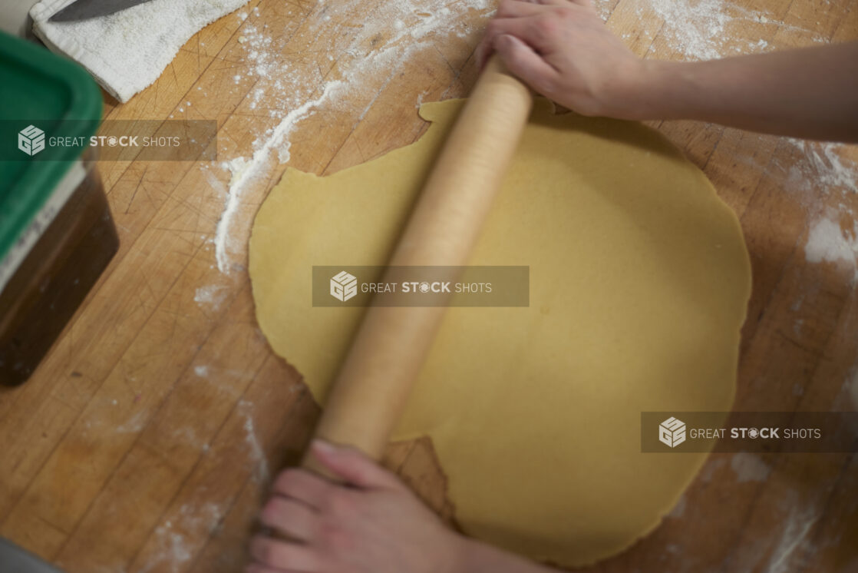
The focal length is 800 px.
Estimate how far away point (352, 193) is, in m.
0.61
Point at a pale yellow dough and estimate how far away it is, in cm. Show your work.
Location: (545, 355)
Edges: (274, 190), (724, 410)
Size in pixels = √((724 − 274)² + (410 − 190)²) = 501 px
Physical size ≈ 36.0 cm
Distance = focal length × physical size / size in pixels = 800 × 36.0 / 501 = 57.5 cm
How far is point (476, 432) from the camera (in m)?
0.56
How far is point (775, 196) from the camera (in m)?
0.63
